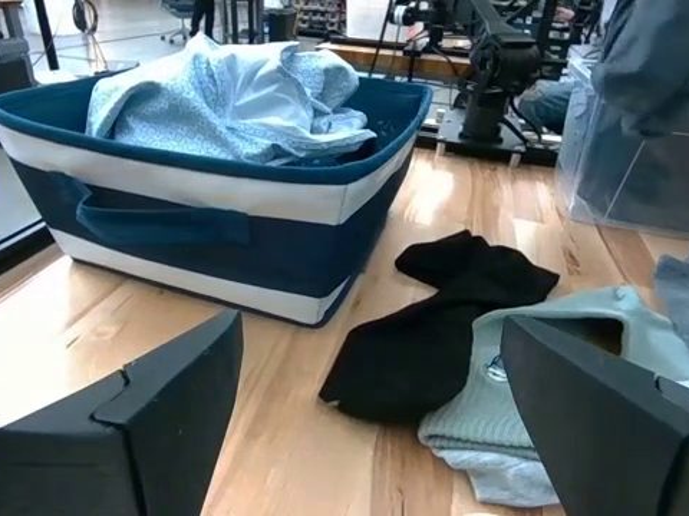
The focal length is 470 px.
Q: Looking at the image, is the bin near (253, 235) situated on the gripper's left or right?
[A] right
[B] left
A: [B]
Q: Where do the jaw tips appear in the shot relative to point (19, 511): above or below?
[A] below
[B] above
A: [B]
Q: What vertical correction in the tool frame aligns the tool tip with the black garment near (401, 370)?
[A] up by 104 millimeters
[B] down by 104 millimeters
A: [B]
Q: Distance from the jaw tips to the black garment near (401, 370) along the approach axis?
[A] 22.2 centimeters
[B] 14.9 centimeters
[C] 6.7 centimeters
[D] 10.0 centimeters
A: [B]
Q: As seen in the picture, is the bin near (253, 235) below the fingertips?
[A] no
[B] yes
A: [A]
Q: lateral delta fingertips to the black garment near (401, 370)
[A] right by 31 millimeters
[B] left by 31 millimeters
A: [A]
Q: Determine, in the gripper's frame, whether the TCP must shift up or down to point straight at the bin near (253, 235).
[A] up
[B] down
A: [B]
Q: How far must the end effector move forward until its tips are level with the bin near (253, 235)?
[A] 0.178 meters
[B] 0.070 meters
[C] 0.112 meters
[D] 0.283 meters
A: [A]
